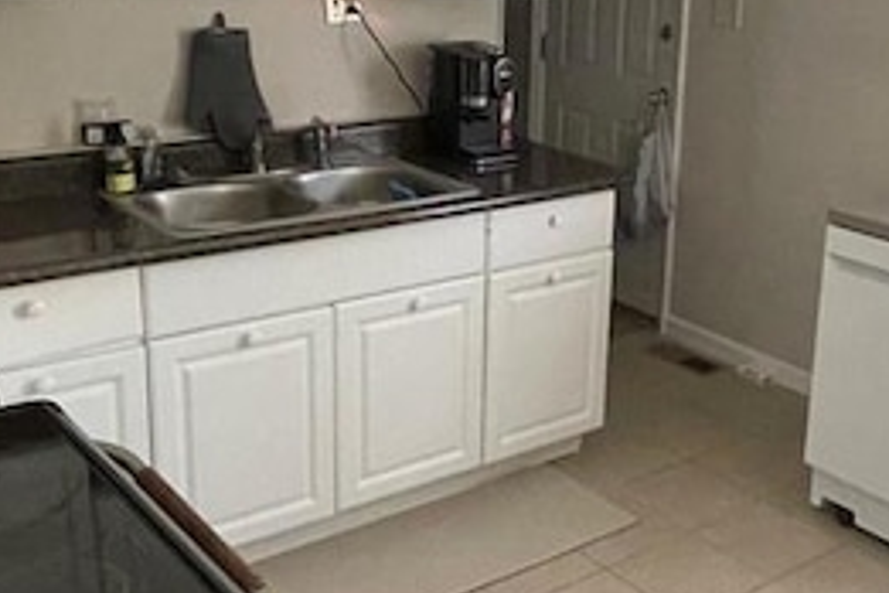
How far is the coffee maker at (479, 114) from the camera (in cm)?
335.2
